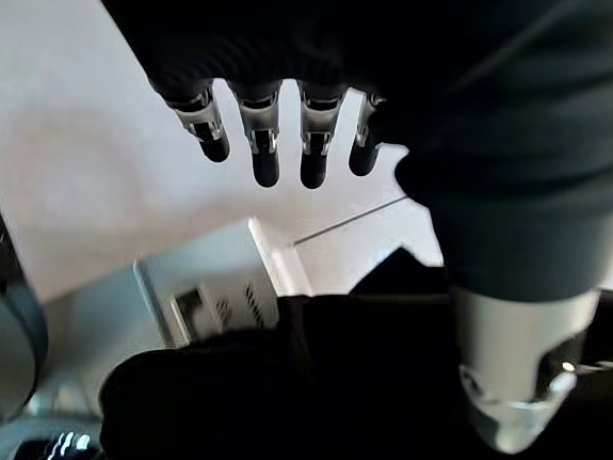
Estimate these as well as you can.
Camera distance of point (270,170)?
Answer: Depth: 0.201 m.
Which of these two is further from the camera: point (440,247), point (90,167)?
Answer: The farther one is point (90,167).
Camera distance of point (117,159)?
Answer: 0.752 m or so.
